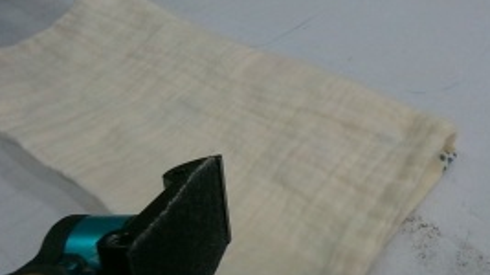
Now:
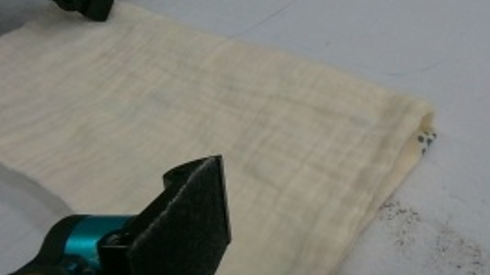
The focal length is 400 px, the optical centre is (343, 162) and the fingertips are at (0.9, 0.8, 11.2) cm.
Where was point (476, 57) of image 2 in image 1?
out of view
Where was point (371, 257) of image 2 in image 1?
[395, 269]
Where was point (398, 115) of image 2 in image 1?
[423, 134]
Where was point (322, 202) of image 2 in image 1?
[349, 214]
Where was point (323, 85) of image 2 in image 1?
[351, 100]
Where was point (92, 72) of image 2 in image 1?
[121, 74]
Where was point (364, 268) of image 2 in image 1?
out of view
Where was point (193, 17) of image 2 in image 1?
[219, 25]
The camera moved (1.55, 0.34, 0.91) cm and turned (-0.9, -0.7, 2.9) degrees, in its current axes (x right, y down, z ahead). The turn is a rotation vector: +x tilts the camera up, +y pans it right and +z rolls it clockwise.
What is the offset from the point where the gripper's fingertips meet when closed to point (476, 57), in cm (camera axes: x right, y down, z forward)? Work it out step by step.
In image 1: out of view, so can't triangulate
Depth ≈ 25.3 cm
Right of the camera = (x - centre x) × depth / focal length = (476 - 343) × 25.3 / 400 = 8.4 cm
Down from the camera = (y - centre y) × depth / focal length = (57 - 162) × 25.3 / 400 = -6.6 cm
From the fingertips = (right, down, depth) - fingertips = (8.4, -6.6, 25.3) - (0.9, 0.8, 11.2) = (7.5, -7.4, 14.1) cm
Between the fingers? no
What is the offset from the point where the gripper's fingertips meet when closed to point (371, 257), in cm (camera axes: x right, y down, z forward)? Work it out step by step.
In image 1: (395, 269)
Lens distortion: small
With the camera's turn undone = (395, 269) rotated by (0.9, 0.7, -2.9) degrees = (405, 260)
Parallax in x = 405 - 371 = 34 px
Pixels from centre = 405 - 343 = 62 px
Depth = (focal length × move right - pixels from centre × move ahead) / parallax = (400 × 1.55 - 62 × 0.91) / 34 = (620 - 56.42) / 34 = 563.58 / 34 = 16.6 cm
Right of the camera = (x - centre x) × depth / focal length = (371 - 343) × 16.6 / 400 = 1.2 cm
Down from the camera = (y - centre y) × depth / focal length = (257 - 162) × 16.6 / 400 = 3.9 cm
From the fingertips = (right, down, depth) - fingertips = (1.2, 3.9, 16.6) - (0.9, 0.8, 11.2) = (0.3, 3.1, 5.4) cm
Between the fingers? no
